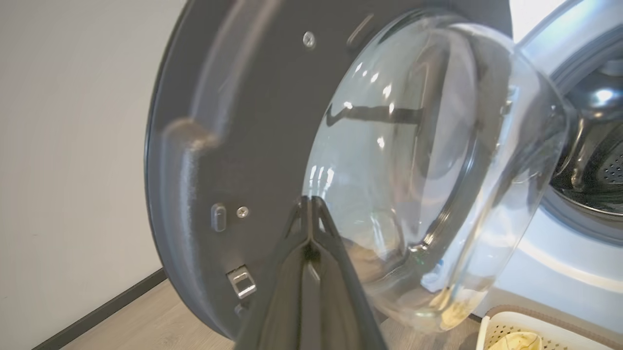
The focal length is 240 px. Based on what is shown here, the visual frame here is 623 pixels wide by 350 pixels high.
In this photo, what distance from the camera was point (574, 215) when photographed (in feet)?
1.222

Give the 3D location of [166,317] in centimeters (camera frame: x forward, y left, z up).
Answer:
(63.7, 39.3, -40.5)

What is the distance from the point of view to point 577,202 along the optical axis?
36.4cm

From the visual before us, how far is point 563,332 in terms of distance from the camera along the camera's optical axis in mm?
402

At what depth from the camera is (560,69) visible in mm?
306

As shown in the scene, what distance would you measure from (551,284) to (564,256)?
6.5cm

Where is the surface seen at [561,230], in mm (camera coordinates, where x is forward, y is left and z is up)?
(389, -432, -104)

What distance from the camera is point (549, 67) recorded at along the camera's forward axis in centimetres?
31.3

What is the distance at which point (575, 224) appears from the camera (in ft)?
1.231

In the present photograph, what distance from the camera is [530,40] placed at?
1.026ft

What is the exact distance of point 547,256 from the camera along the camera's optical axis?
1.345 feet

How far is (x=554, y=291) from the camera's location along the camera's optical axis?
0.418m

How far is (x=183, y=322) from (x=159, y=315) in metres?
0.078

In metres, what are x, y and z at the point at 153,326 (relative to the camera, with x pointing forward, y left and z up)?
(0.616, 0.419, -0.417)
